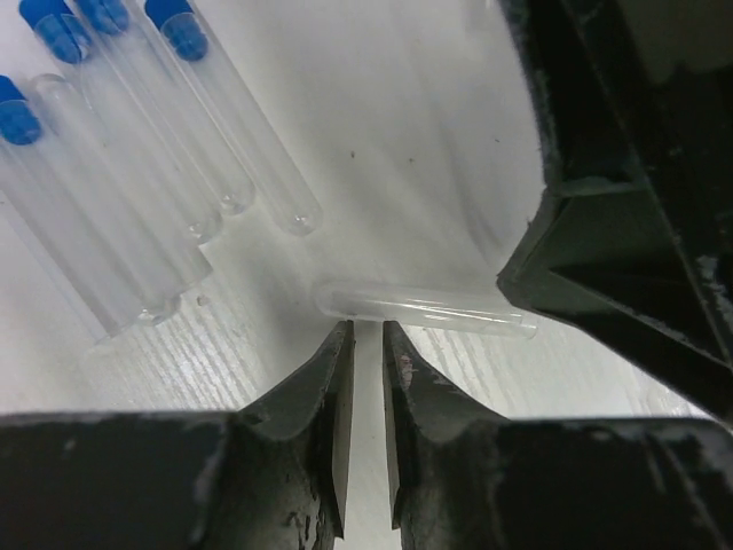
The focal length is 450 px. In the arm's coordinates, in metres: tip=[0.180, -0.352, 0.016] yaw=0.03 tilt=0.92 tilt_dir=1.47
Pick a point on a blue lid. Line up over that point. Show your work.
Blue lid: pixel (105, 22)
Spot straight below the gripper: (364, 330)
Gap right in the picture: about -0.080 m
Gap up in the picture: about 0.095 m
Picture right, in the arm's axes = (cos(yaw), sin(yaw)) = (cos(0.03), sin(0.03)) = (1.000, 0.030)
Picture up, in the arm's axes = (-sin(yaw), cos(yaw)) = (-0.030, 1.000)
Move = gap right * picture right + gap up * picture up = -0.080 * (1.000, 0.030) + 0.095 * (-0.030, 1.000) = (-0.083, 0.093) m
New position = tip + move = (0.180, -0.352) + (-0.083, 0.093) = (0.097, -0.259) m
Length of the move = sqrt((-0.083)^2 + 0.093^2) = 0.125 m
Lined up to begin with (within 0.02 m)? 0.125 >= 0.02, so no
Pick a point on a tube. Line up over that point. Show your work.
Tube: pixel (204, 63)
Spot straight below the gripper: (364, 330)
Gap right in the picture: about -0.052 m
Gap up in the picture: about 0.088 m
Picture right, in the arm's axes = (cos(yaw), sin(yaw)) = (cos(0.03), sin(0.03)) = (1.000, 0.030)
Picture up, in the arm's axes = (-sin(yaw), cos(yaw)) = (-0.030, 1.000)
Move = gap right * picture right + gap up * picture up = -0.052 * (1.000, 0.030) + 0.088 * (-0.030, 1.000) = (-0.055, 0.086) m
New position = tip + move = (0.180, -0.352) + (-0.055, 0.086) = (0.125, -0.266) m
Length of the move = sqrt((-0.055)^2 + 0.086^2) = 0.102 m
Lined up to begin with (within 0.02 m)? 0.102 >= 0.02, so no
